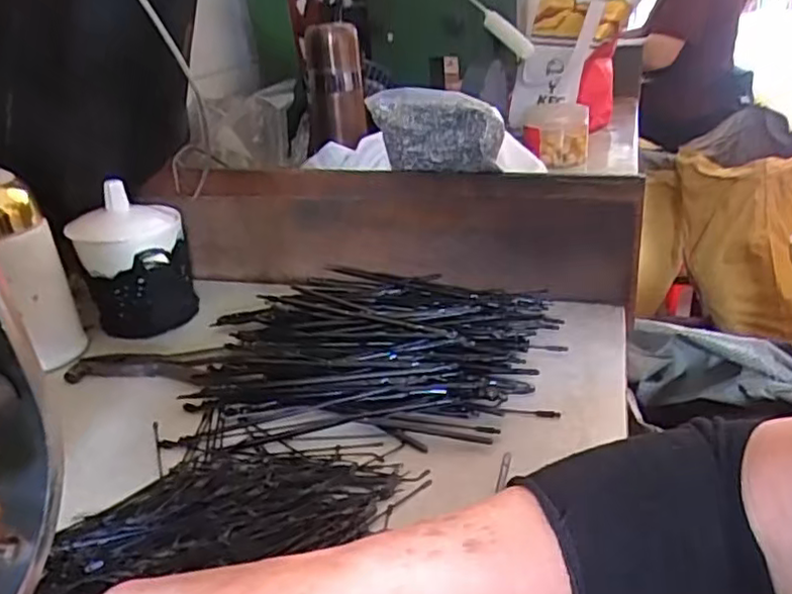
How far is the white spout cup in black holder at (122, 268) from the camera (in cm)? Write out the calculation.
Opposite edges: (106, 179), (168, 331)
True size ≈ 14.0 cm
Size in the image = sqrt((168 - 106)^2 + (331 - 179)^2) = 164 px
Focal length ≈ 660 px
Depth = focal length * true size / size in the image = 660 * 14.0 / 164 = 56.3 cm
